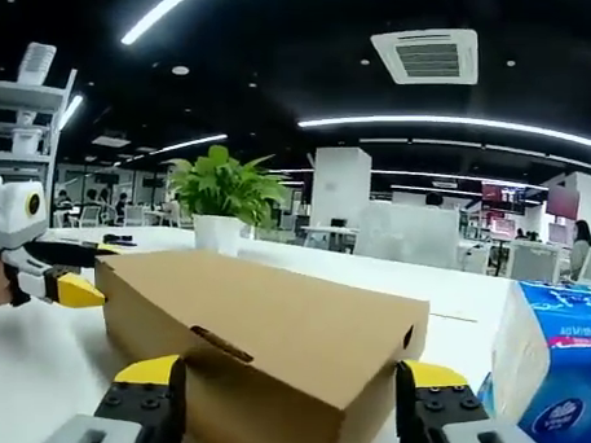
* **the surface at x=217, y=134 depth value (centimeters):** 492
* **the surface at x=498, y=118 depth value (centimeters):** 286
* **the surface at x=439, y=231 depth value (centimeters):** 105
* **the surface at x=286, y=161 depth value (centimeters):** 549
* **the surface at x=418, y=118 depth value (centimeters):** 352
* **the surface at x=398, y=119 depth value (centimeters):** 368
